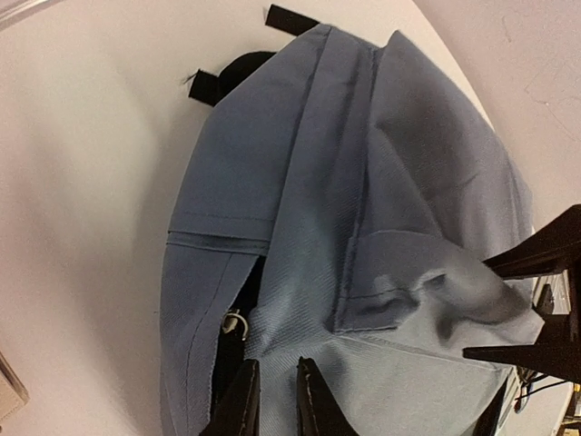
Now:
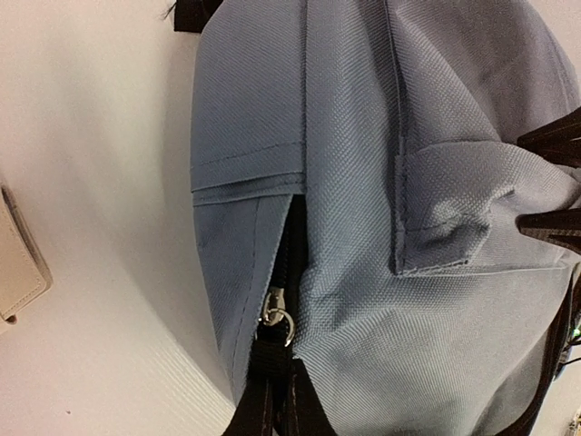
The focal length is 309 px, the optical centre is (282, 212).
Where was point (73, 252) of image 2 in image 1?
[43, 373]
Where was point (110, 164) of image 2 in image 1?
[63, 298]
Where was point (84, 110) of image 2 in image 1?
[33, 246]
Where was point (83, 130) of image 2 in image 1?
[35, 265]
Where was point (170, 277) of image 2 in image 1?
[128, 390]
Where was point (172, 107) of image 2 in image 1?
[111, 242]
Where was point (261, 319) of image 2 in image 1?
moved
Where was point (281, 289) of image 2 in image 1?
moved
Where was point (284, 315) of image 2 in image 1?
moved
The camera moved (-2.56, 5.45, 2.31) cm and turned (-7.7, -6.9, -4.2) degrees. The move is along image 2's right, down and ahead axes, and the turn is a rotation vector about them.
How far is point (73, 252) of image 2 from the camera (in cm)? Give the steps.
In image 1: (43, 373)
Lens distortion: too large to triangulate
Estimated depth: about 16.5 cm
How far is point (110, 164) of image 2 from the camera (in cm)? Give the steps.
In image 1: (63, 298)
Lens distortion: too large to triangulate
Estimated depth: about 17.4 cm
